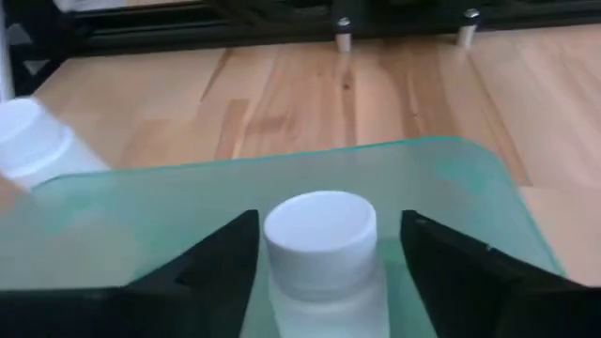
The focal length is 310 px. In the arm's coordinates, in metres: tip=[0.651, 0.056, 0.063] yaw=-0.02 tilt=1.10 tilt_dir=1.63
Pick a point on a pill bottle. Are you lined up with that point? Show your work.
Pill bottle: pixel (320, 246)
Spot straight below the gripper: (336, 221)
Offset right in the image: about -0.005 m
Offset up in the image: about -0.017 m
Image right, in the arm's axes = (cos(yaw), sin(yaw)) = (cos(-0.02), sin(-0.02)) = (1.000, -0.020)
Image up, in the arm's axes = (-sin(yaw), cos(yaw)) = (0.020, 1.000)
Move = offset right * image right + offset up * image up = -0.005 * (1.000, -0.020) + (-0.017) * (0.020, 1.000) = (-0.005, -0.017) m
Target = tip + move = (0.651, 0.056) + (-0.005, -0.017) = (0.646, 0.039) m
Distance to move = sqrt((-0.005)^2 + (-0.017)^2) = 0.018 m
Lined up (within 0.02 m)? 0.018 < 0.02, so yes
